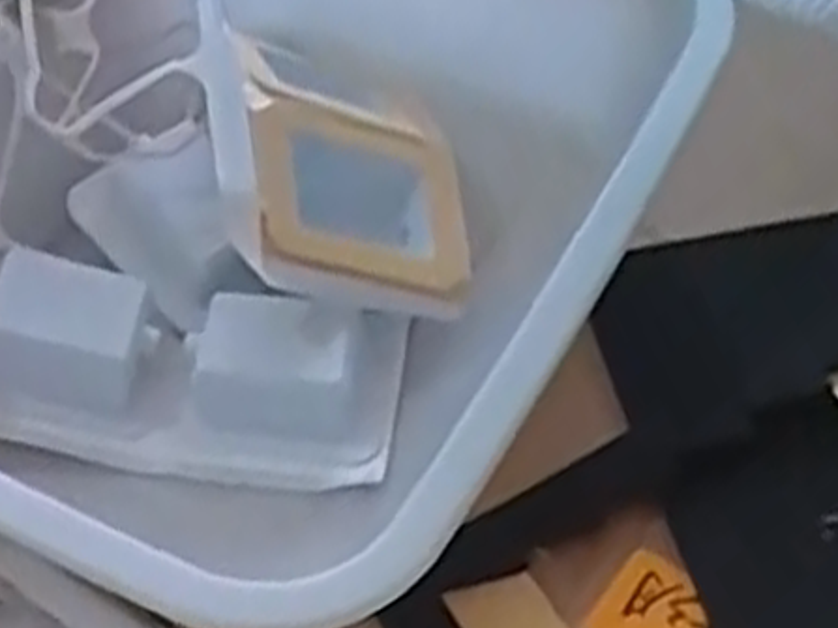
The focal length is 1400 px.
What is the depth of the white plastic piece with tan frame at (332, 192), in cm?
51.4
